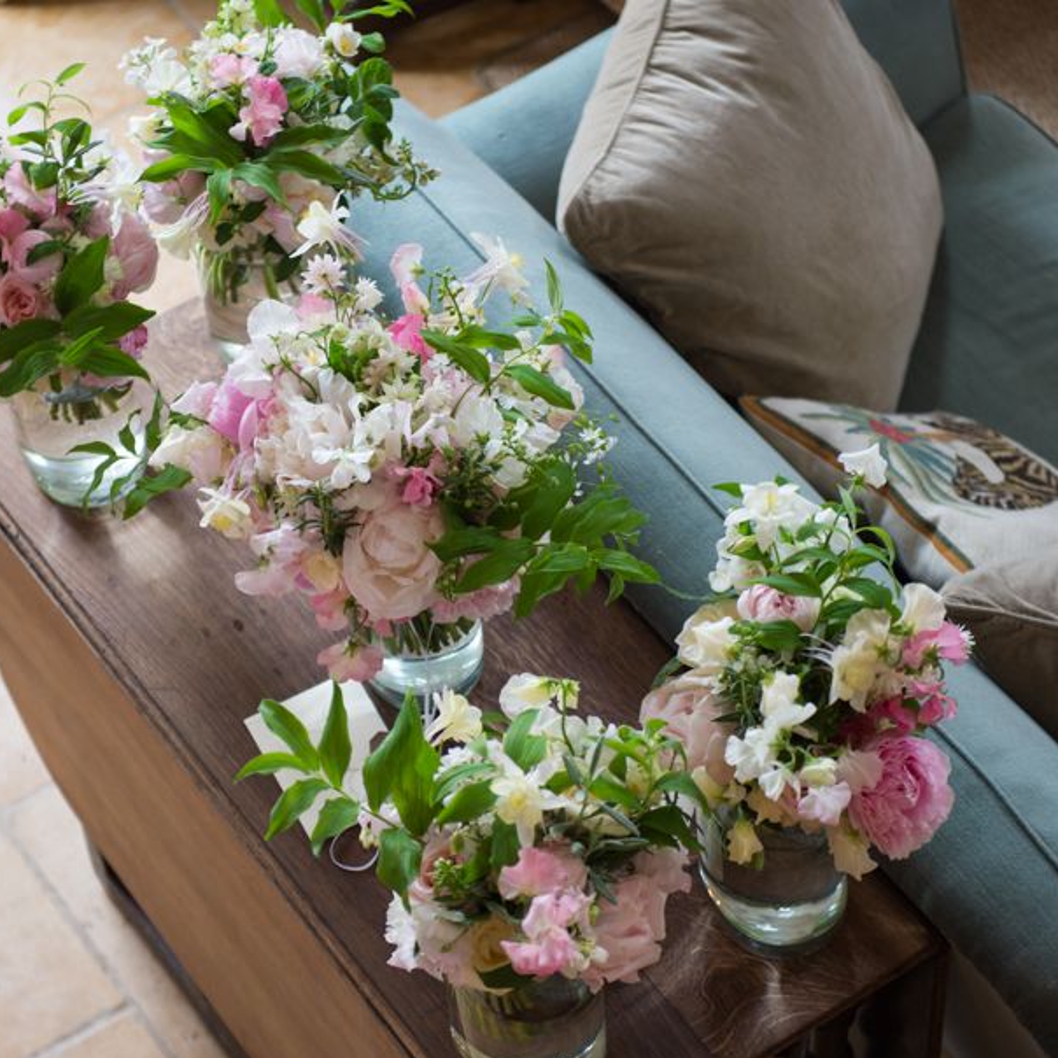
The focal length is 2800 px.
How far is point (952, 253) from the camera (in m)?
2.572
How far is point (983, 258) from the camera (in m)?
2.558
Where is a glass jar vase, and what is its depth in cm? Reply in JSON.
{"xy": [531, 1043], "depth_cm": 165.7}
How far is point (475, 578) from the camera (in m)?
1.685
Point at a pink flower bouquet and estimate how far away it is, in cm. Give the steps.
Pixel: (407, 458)
Edges: (176, 412), (641, 517)
Span in the image = √((641 − 176)² + (517 − 412)²) = 477 px
True span ≈ 28.9 cm
Depth = focal length × true span / span in the image = 2800 × 28.9 / 477 = 169.6 cm
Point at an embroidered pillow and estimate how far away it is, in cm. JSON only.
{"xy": [939, 482], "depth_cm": 210.2}
